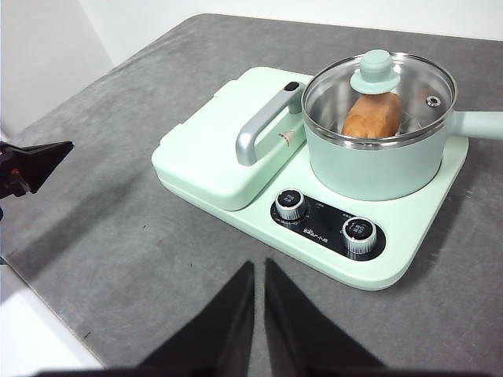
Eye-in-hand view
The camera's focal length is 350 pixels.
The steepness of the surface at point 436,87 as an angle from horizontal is 14 deg.
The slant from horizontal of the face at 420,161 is 89 deg.
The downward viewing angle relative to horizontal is 46 deg.
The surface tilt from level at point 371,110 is 15 deg.
